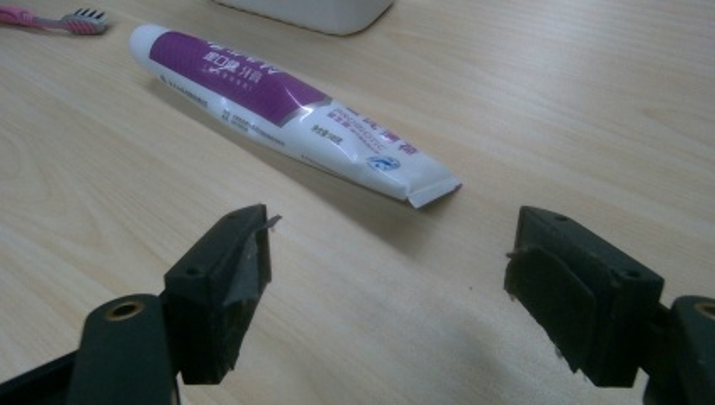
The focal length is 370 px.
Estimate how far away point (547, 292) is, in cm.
8.1
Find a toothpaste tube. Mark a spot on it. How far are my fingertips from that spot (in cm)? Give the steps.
Where the fingertips would meet: at (385, 223), depth ≈ 11.2 cm
Toothpaste tube: at (258, 100), depth ≈ 17.0 cm
Ahead = object depth − fingertip depth = 17.0 − 11.2 = 5.8 cm
Right of the fingertips ≈ -5.4 cm
Down from the fingertips ≈ -5.4 cm
Straight-line distance = √(ahead² + right² + down²) = √(5.8² + (-5.4)² + (-5.4)²) = 9.6 cm
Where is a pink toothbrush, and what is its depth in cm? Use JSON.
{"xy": [85, 22], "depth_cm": 25.9}
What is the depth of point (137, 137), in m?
0.20
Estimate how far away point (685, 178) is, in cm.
15.4
